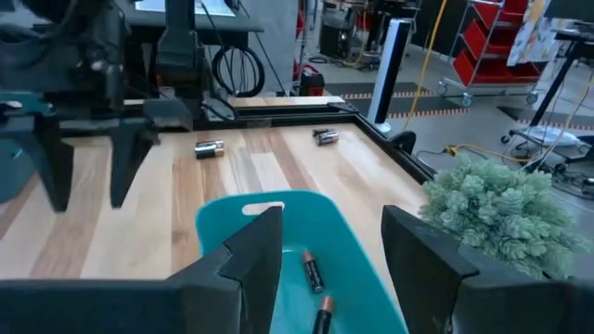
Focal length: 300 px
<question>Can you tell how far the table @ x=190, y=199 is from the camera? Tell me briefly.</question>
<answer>In camera coordinates, the table @ x=190, y=199 has a depth of 427 mm.</answer>
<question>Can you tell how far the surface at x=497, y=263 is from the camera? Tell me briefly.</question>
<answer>In camera coordinates, the surface at x=497, y=263 has a depth of 65 mm.</answer>
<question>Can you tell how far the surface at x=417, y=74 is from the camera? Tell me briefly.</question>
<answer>In camera coordinates, the surface at x=417, y=74 has a depth of 4331 mm.</answer>
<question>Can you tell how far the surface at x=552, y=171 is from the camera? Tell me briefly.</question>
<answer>In camera coordinates, the surface at x=552, y=171 has a depth of 2409 mm.</answer>
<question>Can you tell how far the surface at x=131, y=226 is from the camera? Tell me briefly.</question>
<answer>In camera coordinates, the surface at x=131, y=226 has a depth of 373 mm.</answer>
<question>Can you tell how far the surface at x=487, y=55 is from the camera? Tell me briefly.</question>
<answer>In camera coordinates, the surface at x=487, y=55 has a depth of 3187 mm.</answer>
